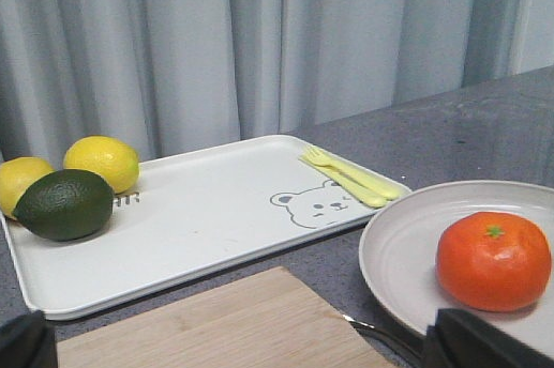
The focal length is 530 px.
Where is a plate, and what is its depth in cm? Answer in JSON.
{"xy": [399, 245], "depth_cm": 44.9}
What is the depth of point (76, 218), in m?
0.462
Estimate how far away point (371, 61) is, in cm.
76.8
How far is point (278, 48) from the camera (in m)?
0.682
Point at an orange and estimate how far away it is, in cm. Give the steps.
Pixel: (493, 257)
Endpoints: (493, 212), (493, 310)
Size in the image = 310 - 212 = 98 px
True size ≈ 7.3 cm
Distance from the camera = focal length × true size / size in the image = 530 × 7.3 / 98 = 39.5 cm
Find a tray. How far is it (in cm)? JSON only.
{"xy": [212, 209], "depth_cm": 53.2}
